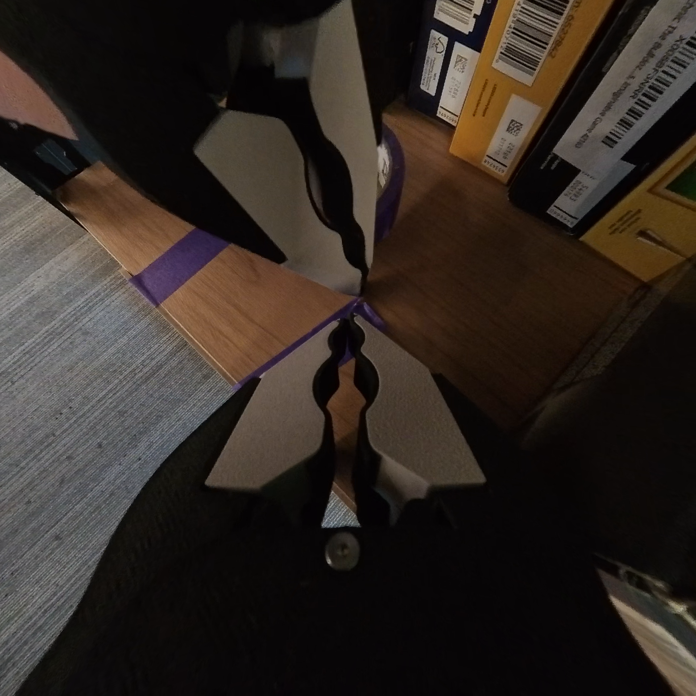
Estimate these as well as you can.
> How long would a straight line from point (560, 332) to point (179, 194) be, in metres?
0.173 m
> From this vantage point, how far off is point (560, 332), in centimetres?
15.1 cm
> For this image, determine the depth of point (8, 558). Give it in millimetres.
716 mm
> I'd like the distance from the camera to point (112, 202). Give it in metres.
0.185 m
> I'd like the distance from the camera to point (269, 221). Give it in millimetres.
88 mm
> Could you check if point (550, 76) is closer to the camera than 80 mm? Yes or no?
no
